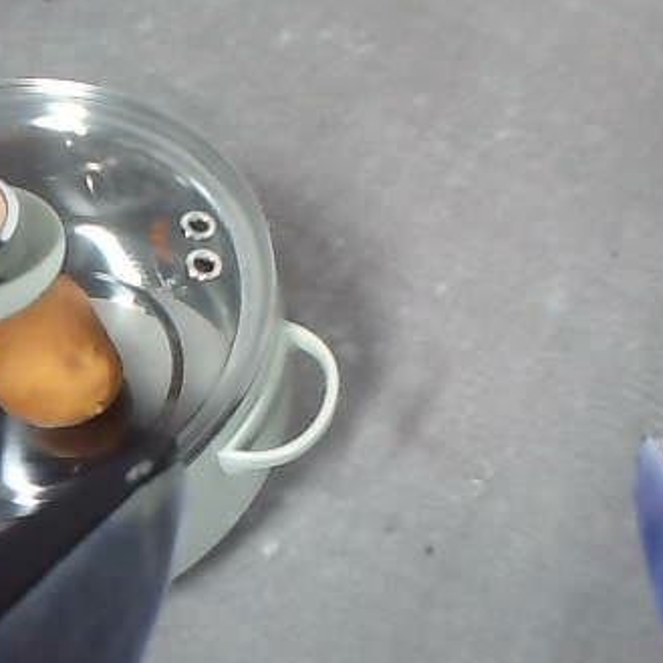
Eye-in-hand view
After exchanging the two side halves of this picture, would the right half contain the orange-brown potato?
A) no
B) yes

B) yes

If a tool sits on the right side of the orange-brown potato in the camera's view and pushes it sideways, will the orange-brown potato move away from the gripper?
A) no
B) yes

B) yes

